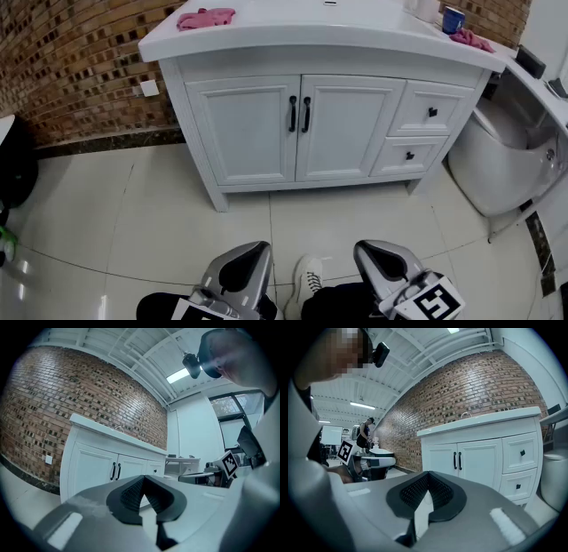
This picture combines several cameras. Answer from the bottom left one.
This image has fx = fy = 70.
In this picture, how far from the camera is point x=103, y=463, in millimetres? about 375 mm
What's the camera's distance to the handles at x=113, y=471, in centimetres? about 40.7 cm
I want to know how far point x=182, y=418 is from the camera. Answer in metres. about 1.607 m
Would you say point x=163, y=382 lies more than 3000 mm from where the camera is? nope
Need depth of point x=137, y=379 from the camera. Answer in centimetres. about 127.9 cm
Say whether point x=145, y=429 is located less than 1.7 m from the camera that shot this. yep
